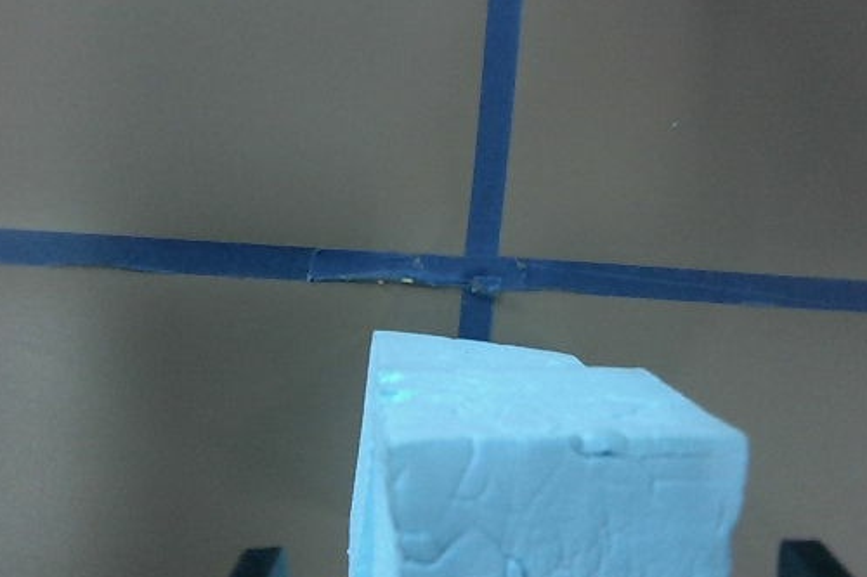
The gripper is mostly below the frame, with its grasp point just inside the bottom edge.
- sideways and vertical correction to aim the gripper at the block seen at (x=547, y=508)? Measure in centimetres. Return JSON. Positive means right and down.
- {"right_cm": 0.0, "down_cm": -2.7}
- Let me know the depth of the block seen at (x=547, y=508). Measure in centimetres. Return JSON.
- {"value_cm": 12.0}
